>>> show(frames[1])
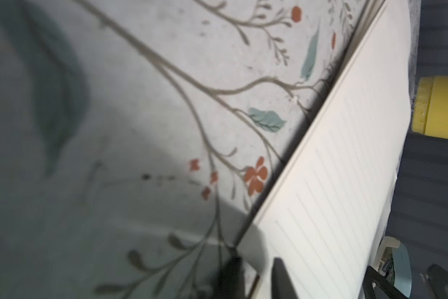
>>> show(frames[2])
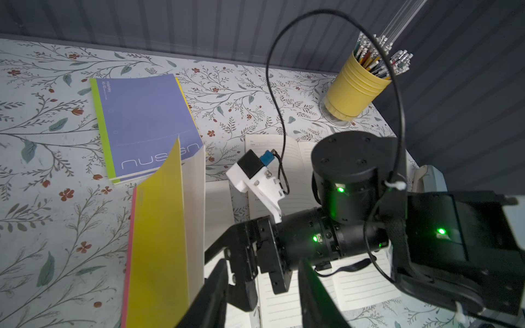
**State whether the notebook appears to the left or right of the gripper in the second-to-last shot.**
Right

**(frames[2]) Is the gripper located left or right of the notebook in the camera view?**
Right

